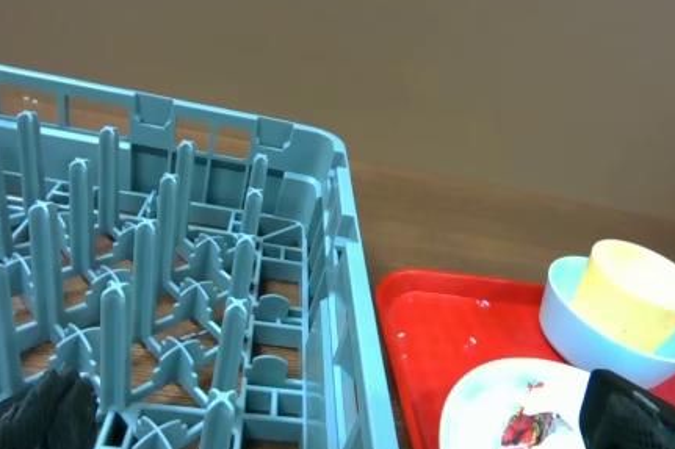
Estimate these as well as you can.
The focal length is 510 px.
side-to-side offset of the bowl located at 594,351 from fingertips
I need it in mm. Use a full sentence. The left-right offset of the bowl located at 594,351 with respect to the end effector is 182 mm to the right.
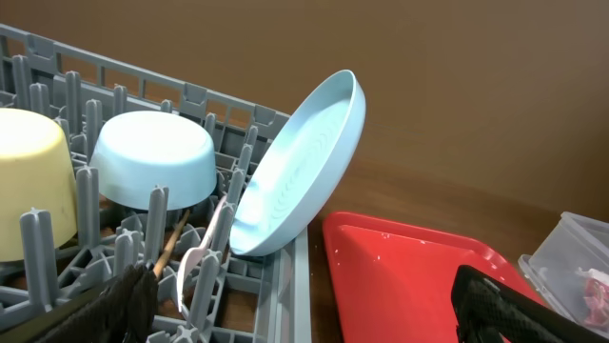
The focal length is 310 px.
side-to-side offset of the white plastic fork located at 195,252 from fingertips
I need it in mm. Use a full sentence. The left-right offset of the white plastic fork located at 195,252 with respect to the end effector is 88 mm to the left.
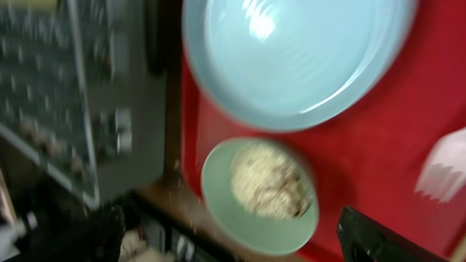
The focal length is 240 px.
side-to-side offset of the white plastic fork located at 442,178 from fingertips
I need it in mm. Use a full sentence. The left-right offset of the white plastic fork located at 442,178 with respect to the end effector is 158 mm to the right.
